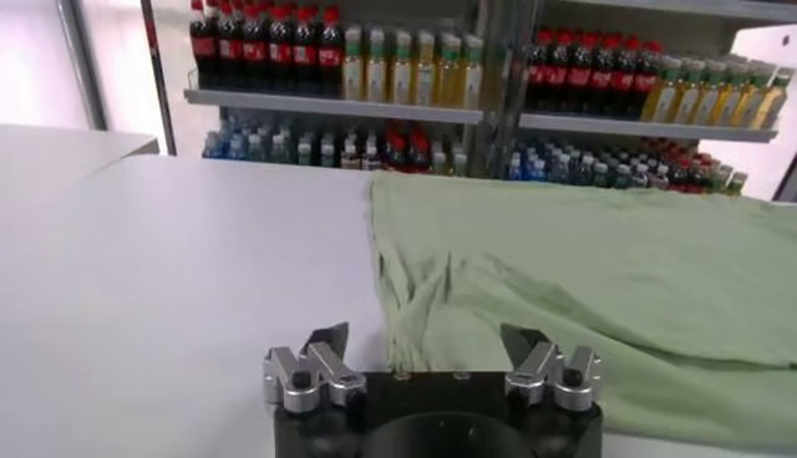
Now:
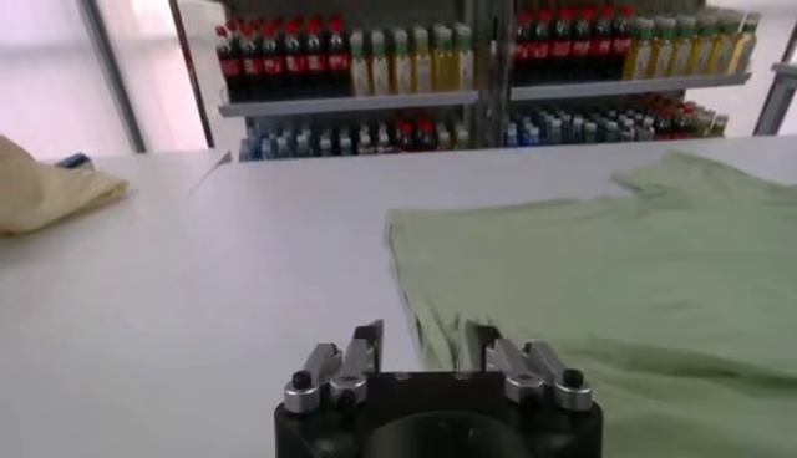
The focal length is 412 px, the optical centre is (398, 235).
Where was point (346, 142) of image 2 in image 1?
[328, 149]
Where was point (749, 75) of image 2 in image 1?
[774, 133]
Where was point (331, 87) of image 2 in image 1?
[318, 85]
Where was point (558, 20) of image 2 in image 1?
[579, 45]
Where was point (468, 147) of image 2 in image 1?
[465, 173]
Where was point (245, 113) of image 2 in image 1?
[215, 102]
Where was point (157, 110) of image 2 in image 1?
[126, 88]
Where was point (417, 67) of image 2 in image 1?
[418, 76]
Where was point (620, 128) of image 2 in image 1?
[632, 173]
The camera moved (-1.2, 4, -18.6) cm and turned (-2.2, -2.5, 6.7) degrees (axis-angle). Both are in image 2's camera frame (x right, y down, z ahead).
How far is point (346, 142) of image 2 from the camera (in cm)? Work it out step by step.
In image 1: (328, 149)
Lens distortion: small
Corrected for the turn = (328, 149) rotated by (2.2, 2.5, -6.7) degrees = (335, 141)
Shift in x = 335 - 346 = -11 px
Pixels from centre = 335 - 398 = -63 px
Depth = (focal length * move right - pixels from centre * move ahead) / shift = (412 * (-1.2) - (-63) * (-18.6)) / (-11) = (-494.4 - 1171.8) / (-11) = -1666.2 / (-11) = 151.5 cm
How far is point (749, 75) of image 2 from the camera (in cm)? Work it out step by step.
In image 1: (774, 133)
Lens distortion: small
Corrected for the turn = (774, 133) rotated by (2.2, 2.5, -6.7) degrees = (797, 65)
Shift in x = 797 - 749 = 48 px
Pixels from centre = 797 - 398 = 399 px
Depth = (focal length * move right - pixels from centre * move ahead) / shift = (412 * (-1.2) - 399 * (-18.6)) / 48 = (-494.4 - (-7421.4)) / 48 = 6927 / 48 = 144.3 cm
